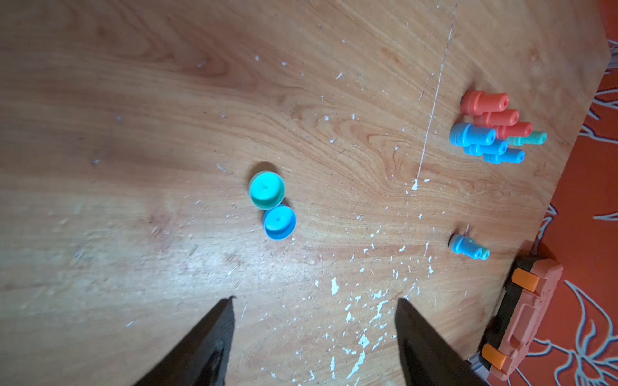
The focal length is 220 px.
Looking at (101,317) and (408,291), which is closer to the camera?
(101,317)

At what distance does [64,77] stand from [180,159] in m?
0.057

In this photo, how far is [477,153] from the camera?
27.2 cm

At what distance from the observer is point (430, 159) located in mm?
253

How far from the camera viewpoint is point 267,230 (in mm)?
168

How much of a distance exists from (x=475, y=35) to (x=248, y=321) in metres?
0.358

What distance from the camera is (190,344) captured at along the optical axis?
0.069 m

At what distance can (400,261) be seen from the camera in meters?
0.275

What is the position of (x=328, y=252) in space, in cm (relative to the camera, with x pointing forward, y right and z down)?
(21.0, 1.5, 5.9)

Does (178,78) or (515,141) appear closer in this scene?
(178,78)

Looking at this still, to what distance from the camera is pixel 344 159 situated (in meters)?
0.192

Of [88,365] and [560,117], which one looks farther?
[560,117]

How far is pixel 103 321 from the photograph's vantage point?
0.133 meters

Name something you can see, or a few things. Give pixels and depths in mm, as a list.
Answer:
- teal cap (266, 189): 161 mm

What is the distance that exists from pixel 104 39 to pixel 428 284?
16.14 inches

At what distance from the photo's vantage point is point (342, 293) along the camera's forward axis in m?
0.235

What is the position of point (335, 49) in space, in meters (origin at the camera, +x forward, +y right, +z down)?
(0.162, 0.017, -0.097)

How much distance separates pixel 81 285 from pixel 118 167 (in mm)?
68
